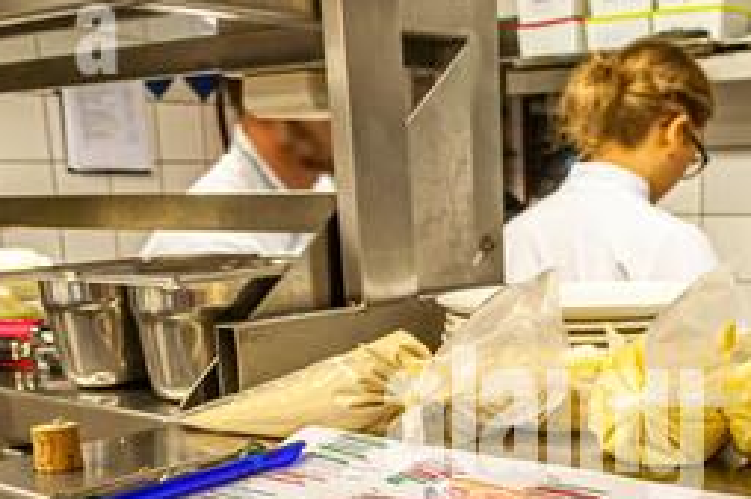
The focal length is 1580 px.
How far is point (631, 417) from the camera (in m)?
0.934
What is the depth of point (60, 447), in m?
0.937
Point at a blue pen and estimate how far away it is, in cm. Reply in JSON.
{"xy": [181, 485], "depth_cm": 88.8}
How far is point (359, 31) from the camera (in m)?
1.223
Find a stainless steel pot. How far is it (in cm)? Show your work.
Pixel: (187, 308)
Edges: (143, 346), (270, 258)
Span in pixels = √((270 − 143)² + (346 − 258)²) = 155 px
Physical span ≈ 11.3 cm
Distance from the camera = focal length × physical span / span in pixels = 1580 × 11.3 / 155 = 115.2 cm
